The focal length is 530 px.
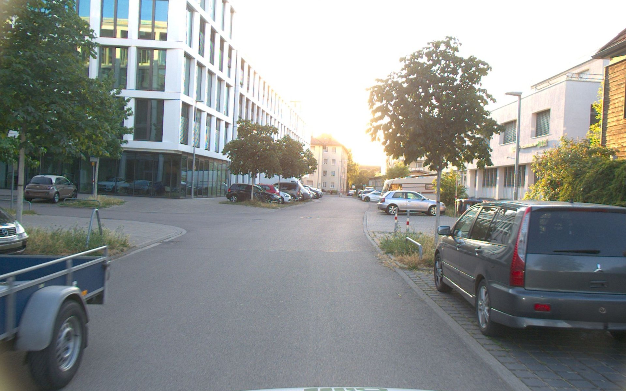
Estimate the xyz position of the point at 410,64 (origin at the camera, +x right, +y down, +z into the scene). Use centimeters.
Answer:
(206, -272, 1172)

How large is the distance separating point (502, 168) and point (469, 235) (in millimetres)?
39794

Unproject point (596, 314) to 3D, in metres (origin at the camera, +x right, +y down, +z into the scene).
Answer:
(2.56, 1.08, 4.84)

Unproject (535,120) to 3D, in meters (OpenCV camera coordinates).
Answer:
(15.78, -5.01, 38.20)

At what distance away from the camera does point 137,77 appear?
37.5 meters

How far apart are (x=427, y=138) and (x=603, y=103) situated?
31.0 ft

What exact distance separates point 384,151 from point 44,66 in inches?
285

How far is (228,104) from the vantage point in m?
50.6

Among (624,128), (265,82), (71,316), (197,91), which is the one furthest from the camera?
(265,82)

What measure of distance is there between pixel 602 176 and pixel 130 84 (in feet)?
108

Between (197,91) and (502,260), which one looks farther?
(197,91)

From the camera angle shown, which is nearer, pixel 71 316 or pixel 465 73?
pixel 71 316

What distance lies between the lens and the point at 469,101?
414 inches

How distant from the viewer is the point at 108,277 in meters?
5.36

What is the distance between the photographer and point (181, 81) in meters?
37.2

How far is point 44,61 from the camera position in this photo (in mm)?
11040

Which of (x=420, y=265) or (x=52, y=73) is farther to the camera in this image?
(x=52, y=73)

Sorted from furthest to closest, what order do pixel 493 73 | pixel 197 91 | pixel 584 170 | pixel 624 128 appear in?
pixel 197 91 > pixel 624 128 > pixel 584 170 > pixel 493 73

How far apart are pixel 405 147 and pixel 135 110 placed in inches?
1178

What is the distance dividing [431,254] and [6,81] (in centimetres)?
925

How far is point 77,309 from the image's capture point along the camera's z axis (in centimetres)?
420

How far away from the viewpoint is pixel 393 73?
11532 millimetres

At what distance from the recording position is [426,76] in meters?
12.4
